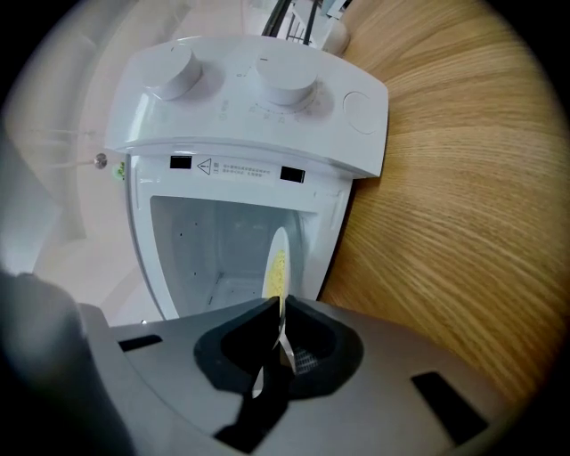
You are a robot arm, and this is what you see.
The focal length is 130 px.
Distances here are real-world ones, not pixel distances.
Between point (210,250) and point (376,123), the distance is 411 mm.
Between point (201,155) and point (208,127), the distance is 37 mm.
Between point (289,158) and point (362,191), the distance is 93 mm.
The range from the camera to point (208,127) is 64 mm.
Between point (289,158) and point (362,191), the one that comes first in depth is point (289,158).
Of point (210,250) and point (201,155), the camera is closer to point (201,155).
Measured from the camera, point (342,320) is 65 mm away.
